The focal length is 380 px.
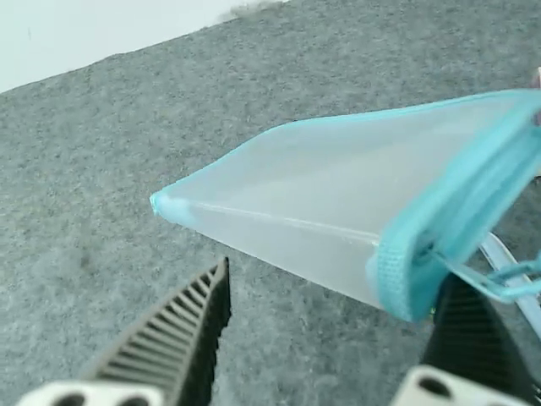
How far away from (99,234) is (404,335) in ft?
0.775

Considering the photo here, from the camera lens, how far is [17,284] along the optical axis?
0.969ft

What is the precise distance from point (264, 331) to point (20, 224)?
23.1 centimetres

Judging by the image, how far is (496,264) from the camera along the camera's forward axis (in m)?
0.240

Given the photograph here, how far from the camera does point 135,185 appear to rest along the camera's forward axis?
326mm

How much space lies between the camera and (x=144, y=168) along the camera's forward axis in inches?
13.12

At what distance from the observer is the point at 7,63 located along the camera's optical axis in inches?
15.87

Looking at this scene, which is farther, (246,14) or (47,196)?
(246,14)

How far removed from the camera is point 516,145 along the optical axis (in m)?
0.135

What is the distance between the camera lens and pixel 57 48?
405mm

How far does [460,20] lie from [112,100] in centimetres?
34.5

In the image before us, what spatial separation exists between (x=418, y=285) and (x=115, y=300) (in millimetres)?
231

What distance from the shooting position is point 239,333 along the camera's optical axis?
9.81 inches

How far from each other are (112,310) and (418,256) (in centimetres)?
23.2

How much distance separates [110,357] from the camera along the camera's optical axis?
81mm

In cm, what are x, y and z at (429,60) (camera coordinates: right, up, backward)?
(14.3, 12.8, -34.2)

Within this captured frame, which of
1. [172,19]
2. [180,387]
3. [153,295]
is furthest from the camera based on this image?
[172,19]

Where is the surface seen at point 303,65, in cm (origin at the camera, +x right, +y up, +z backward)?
(3.3, 13.3, -36.7)

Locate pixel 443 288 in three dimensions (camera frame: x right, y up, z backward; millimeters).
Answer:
(48, -23, -106)

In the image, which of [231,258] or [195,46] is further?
[195,46]

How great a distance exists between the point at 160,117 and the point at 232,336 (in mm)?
218

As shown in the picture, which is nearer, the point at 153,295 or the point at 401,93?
the point at 153,295

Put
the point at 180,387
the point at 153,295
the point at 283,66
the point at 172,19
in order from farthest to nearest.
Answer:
the point at 172,19 → the point at 283,66 → the point at 153,295 → the point at 180,387
